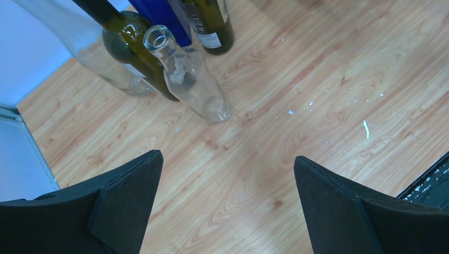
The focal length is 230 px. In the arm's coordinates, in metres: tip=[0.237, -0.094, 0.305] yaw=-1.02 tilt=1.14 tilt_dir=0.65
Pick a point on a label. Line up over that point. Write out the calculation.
Label: at (128, 66)
Where the gripper would land: (262, 178)
Offset right in the picture ≈ -0.180 m
Offset up in the picture ≈ 0.153 m
Picture right, in the arm's axes = (cos(yaw), sin(yaw)) = (cos(-1.02), sin(-1.02)) = (0.523, -0.852)
Picture up, in the arm's axes = (-sin(yaw), cos(yaw)) = (0.852, 0.523)
Move = offset right * picture right + offset up * picture up = -0.180 * (0.523, -0.852) + 0.153 * (0.852, 0.523) = (0.036, 0.233) m
Goal = tip + move = (0.237, -0.094) + (0.036, 0.233) = (0.273, 0.139) m
Length of the move = sqrt(0.036^2 + 0.233^2) = 0.236 m
Already lined up (within 0.02 m)? 0.236 >= 0.02, so no
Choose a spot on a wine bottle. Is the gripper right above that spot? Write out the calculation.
Wine bottle: at (206, 11)
Where the gripper would land: (262, 178)
Offset right in the picture ≈ -0.073 m
Offset up in the picture ≈ 0.257 m
Picture right, in the arm's axes = (cos(yaw), sin(yaw)) = (cos(-1.02), sin(-1.02)) = (0.523, -0.852)
Picture up, in the arm's axes = (-sin(yaw), cos(yaw)) = (0.852, 0.523)
Move = offset right * picture right + offset up * picture up = -0.073 * (0.523, -0.852) + 0.257 * (0.852, 0.523) = (0.181, 0.197) m
Goal = tip + move = (0.237, -0.094) + (0.181, 0.197) = (0.418, 0.103) m
Length of the move = sqrt(0.181^2 + 0.197^2) = 0.268 m
Lined up (within 0.02 m)? 0.268 >= 0.02, so no
